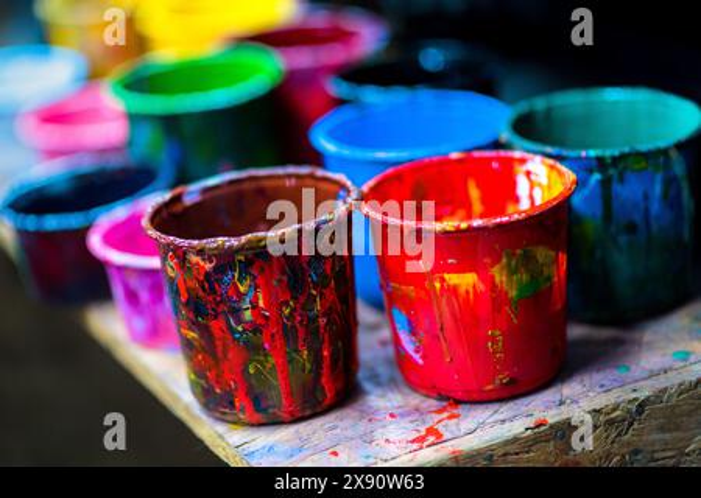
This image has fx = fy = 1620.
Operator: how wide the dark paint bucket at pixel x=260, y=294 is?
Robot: around 11 centimetres
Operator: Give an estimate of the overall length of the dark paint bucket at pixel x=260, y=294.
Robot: around 16 centimetres
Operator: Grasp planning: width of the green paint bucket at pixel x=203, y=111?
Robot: around 11 centimetres
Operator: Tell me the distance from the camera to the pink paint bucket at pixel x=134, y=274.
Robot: around 116 centimetres
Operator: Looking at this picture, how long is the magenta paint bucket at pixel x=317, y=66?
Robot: around 14 centimetres
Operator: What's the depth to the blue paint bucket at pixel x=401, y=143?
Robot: around 125 centimetres
